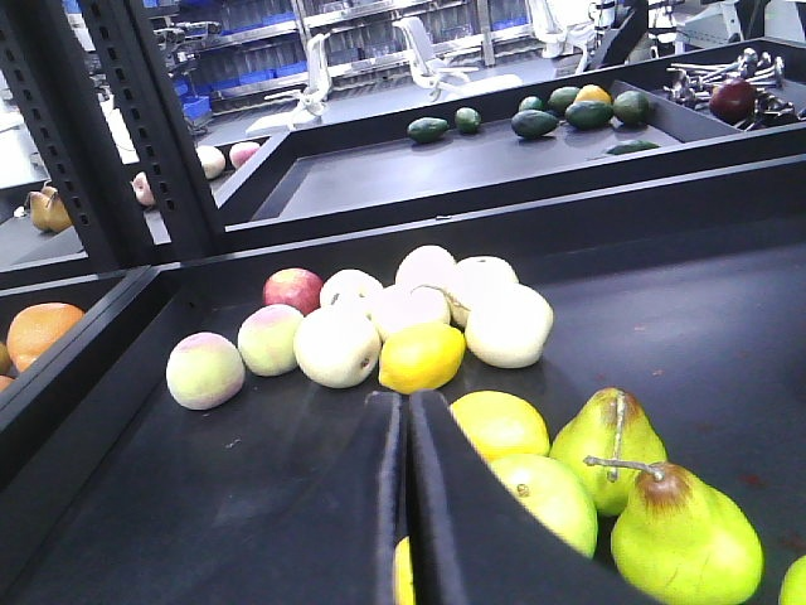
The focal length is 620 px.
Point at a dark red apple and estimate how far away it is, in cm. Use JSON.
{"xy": [732, 103], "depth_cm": 111.0}
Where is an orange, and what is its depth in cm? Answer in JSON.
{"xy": [38, 327], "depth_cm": 74.3}
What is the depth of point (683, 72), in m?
1.42
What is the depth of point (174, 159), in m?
0.83
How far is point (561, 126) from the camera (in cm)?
136.5
